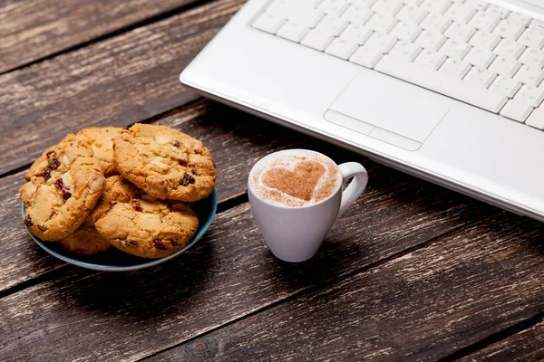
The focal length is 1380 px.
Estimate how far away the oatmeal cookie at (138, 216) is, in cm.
91.6
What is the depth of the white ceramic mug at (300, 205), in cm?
92.3
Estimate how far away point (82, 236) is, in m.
0.93
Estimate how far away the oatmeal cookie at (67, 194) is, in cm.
92.5
